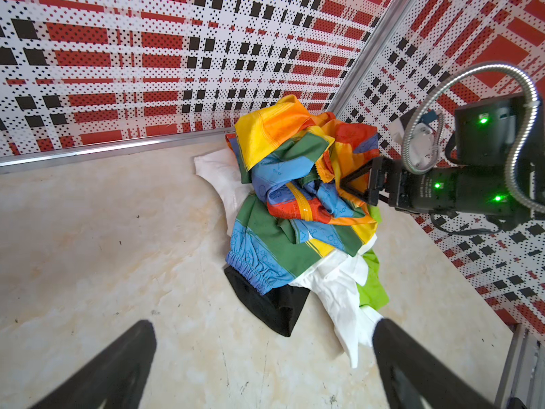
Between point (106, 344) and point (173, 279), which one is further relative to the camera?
point (173, 279)

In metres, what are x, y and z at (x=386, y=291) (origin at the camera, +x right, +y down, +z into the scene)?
(0.234, 0.168, 0.485)

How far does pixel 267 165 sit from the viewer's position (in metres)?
0.356

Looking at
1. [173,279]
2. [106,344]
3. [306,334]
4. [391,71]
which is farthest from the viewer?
[391,71]

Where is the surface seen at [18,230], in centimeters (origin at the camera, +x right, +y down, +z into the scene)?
(-34.8, 3.3, 29.7)

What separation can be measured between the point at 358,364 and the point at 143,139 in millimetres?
567

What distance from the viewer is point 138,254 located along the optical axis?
34.1 cm

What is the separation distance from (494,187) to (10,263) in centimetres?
58.4

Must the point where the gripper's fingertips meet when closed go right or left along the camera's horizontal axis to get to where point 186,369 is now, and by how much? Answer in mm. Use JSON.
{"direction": "left", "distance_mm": 107}

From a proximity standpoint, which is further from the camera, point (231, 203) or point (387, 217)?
point (387, 217)

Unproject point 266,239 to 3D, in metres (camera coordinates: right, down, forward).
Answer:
(-0.009, 0.051, 0.365)

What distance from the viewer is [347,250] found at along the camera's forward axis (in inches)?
14.95

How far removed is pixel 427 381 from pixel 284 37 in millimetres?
587

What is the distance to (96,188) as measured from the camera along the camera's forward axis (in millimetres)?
368

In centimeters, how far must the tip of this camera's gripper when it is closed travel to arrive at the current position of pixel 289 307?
29.5

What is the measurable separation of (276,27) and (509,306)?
845mm

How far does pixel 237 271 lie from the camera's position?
0.366 meters

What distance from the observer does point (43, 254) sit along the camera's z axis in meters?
0.295

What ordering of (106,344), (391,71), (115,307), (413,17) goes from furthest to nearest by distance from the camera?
(391,71), (413,17), (115,307), (106,344)

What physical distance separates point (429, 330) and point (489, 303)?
0.310 metres

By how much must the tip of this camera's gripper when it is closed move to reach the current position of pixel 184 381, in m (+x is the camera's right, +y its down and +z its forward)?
(-0.106, 0.158, 0.190)

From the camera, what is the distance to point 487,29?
50.0 centimetres

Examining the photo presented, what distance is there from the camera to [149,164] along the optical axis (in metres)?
0.431

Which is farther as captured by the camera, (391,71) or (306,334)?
(391,71)

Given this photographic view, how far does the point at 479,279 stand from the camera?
63.9 centimetres

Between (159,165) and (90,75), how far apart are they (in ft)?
0.543

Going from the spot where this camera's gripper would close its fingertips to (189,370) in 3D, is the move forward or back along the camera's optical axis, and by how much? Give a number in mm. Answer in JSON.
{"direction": "forward", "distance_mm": 198}
